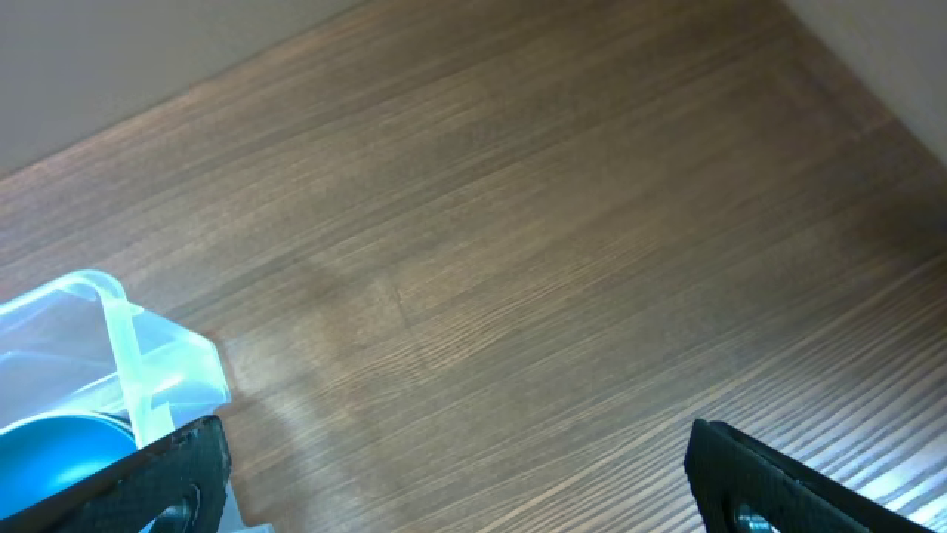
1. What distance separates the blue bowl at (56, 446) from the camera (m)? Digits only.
0.353
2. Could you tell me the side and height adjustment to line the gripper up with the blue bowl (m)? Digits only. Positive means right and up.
-0.307, -0.198
